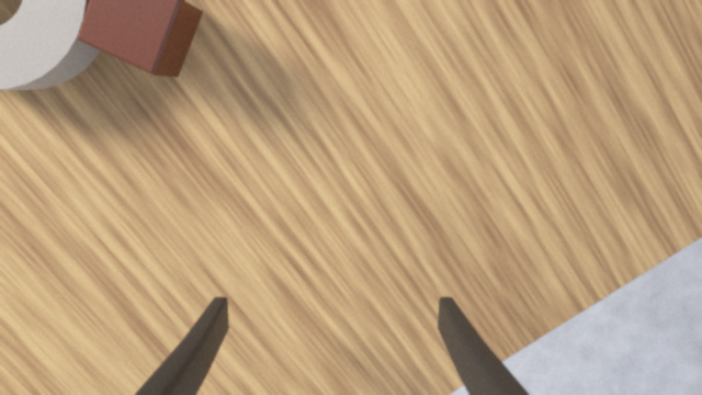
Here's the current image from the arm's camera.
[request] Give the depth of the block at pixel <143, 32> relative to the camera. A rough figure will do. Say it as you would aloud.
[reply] One hundred forty-seven millimetres
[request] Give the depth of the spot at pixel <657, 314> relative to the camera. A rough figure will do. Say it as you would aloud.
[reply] Nine hundred forty-one millimetres
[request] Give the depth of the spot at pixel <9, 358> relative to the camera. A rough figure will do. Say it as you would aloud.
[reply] One hundred ninety-nine millimetres
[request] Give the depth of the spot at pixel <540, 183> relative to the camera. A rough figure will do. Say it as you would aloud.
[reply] One hundred eighty-seven millimetres
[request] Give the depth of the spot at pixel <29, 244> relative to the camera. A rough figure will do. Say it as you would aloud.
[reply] One hundred eighty-eight millimetres
